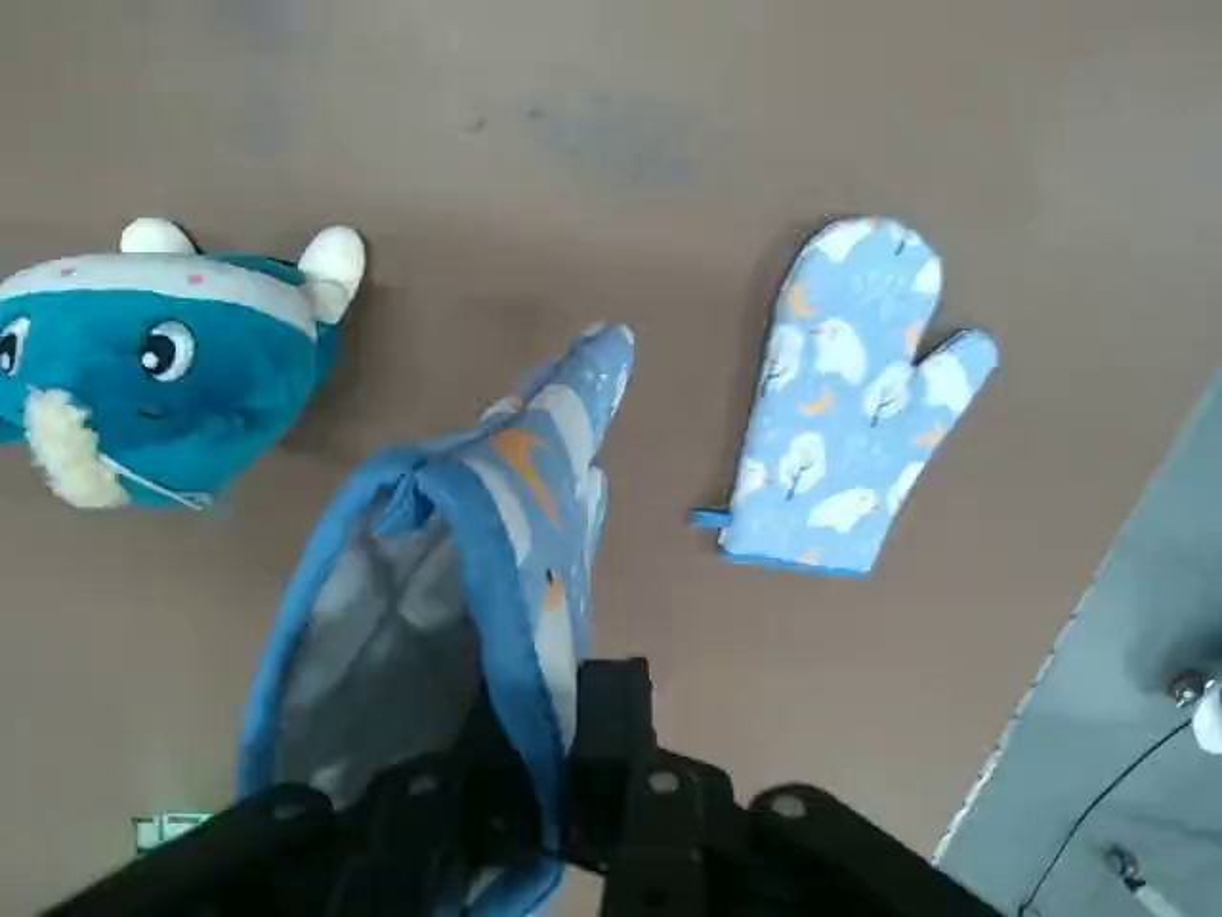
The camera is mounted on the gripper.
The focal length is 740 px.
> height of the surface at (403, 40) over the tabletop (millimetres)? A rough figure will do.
Its height is 0 mm.
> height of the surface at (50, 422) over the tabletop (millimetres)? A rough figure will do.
It's 196 mm up.
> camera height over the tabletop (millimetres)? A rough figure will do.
The camera is at 487 mm.
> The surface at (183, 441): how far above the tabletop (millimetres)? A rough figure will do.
Its height is 175 mm.
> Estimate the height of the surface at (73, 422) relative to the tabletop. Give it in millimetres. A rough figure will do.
Its height is 194 mm.
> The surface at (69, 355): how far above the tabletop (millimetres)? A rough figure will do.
Its height is 179 mm.
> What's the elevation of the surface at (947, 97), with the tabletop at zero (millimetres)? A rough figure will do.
It's 0 mm up.
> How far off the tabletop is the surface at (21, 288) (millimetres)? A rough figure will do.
It's 146 mm up.
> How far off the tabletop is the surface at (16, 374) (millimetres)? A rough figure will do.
Its height is 178 mm.
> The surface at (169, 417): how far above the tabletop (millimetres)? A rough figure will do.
It's 180 mm up.
